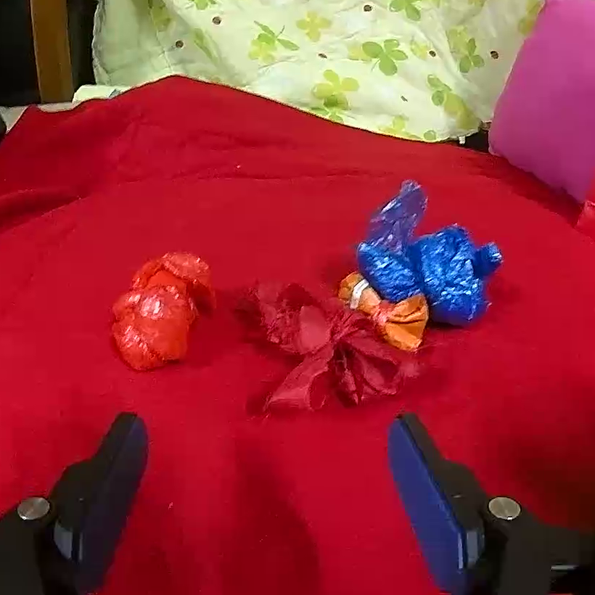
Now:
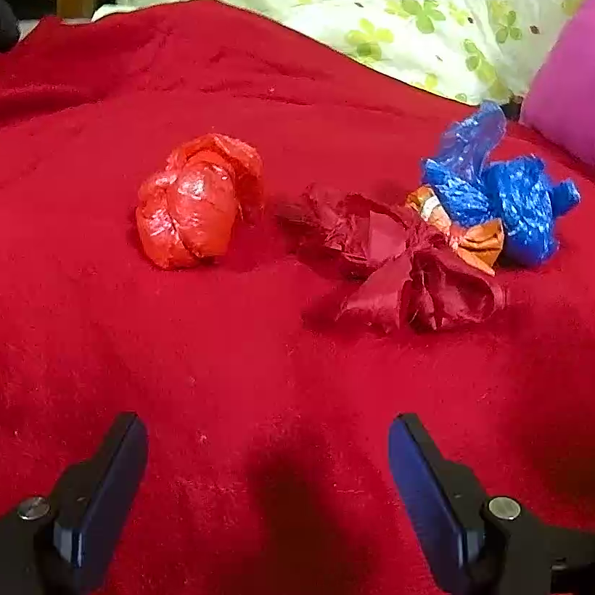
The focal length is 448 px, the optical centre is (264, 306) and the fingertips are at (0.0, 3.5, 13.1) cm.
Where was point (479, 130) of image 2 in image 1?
[403, 209]
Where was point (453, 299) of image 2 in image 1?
[372, 376]
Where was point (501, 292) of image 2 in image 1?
[413, 367]
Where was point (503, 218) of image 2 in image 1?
[426, 291]
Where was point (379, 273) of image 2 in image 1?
[307, 362]
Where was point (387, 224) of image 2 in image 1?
[315, 316]
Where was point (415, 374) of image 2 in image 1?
[342, 442]
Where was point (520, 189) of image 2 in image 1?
[441, 262]
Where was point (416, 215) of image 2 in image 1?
[341, 304]
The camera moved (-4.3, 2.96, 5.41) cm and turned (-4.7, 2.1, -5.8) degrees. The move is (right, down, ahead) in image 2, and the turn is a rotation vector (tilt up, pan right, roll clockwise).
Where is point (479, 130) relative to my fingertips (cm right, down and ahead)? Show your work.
Same point in image 1: (403, 209)
Lens distortion: too large to triangulate
Depth by eye ≈ 24.7 cm
Right of the camera ≈ 13.8 cm
Down from the camera ≈ -11.3 cm
Offset = (right, down, depth) − fingertips = (13.8, -11.3, 24.7) − (0.0, 3.5, 13.1) = (13.8, -14.8, 11.6) cm
Between the fingers? no
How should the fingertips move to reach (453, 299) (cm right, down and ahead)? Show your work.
Same point in image 1: (372, 376)
Lens distortion: too large to triangulate
Depth by eye ≈ 20.8 cm
Right of the camera ≈ 9.3 cm
Down from the camera ≈ -0.3 cm
Offset = (right, down, depth) − fingertips = (9.3, -0.3, 20.8) − (0.0, 3.5, 13.1) = (9.3, -3.8, 7.7) cm
Between the fingers? no
